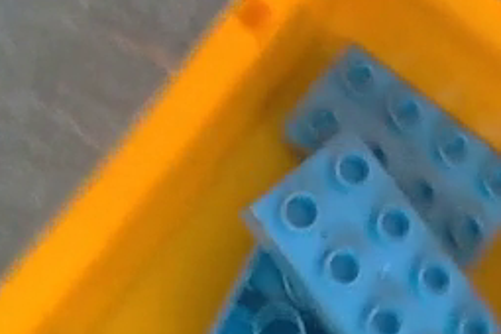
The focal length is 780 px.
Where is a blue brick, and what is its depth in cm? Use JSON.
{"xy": [356, 252], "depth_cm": 18.1}
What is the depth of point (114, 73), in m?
0.23
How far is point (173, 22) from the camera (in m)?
0.23
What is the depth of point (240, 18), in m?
0.15
